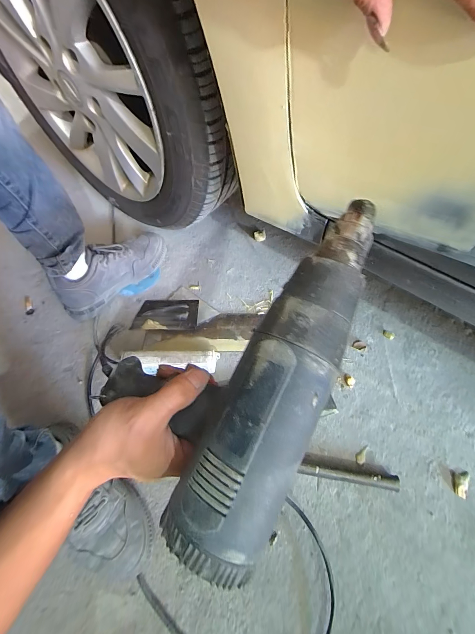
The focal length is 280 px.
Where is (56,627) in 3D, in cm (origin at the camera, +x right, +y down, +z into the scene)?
(-25.0, 42.9, 38.8)

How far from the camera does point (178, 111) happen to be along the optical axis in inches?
15.34

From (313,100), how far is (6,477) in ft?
1.419

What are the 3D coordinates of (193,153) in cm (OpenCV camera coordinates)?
(-6.8, -25.4, 43.6)

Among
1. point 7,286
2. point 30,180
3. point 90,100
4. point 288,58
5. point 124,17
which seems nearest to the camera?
point 288,58

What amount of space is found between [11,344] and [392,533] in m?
0.768

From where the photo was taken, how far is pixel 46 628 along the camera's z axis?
0.389m

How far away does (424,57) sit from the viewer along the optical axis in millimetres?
203

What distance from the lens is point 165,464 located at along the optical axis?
212mm

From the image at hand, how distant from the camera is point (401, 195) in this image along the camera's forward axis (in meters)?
0.293

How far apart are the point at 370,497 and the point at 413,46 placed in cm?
54.2

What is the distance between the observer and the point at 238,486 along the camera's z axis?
0.166 meters

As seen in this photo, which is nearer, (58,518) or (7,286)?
(58,518)

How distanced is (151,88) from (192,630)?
731mm

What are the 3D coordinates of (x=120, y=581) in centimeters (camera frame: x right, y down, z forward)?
(-16.2, 36.7, 39.0)

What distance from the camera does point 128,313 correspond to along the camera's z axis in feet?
2.060

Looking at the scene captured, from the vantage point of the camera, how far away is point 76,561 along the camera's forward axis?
413 mm

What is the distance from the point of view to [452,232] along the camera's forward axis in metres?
0.288

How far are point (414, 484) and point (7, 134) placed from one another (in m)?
0.792

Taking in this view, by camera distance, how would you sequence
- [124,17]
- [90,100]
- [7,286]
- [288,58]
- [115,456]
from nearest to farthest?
[115,456]
[288,58]
[124,17]
[90,100]
[7,286]

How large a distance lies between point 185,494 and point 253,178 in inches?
14.89

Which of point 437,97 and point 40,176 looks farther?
point 40,176

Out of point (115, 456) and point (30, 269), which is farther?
point (30, 269)
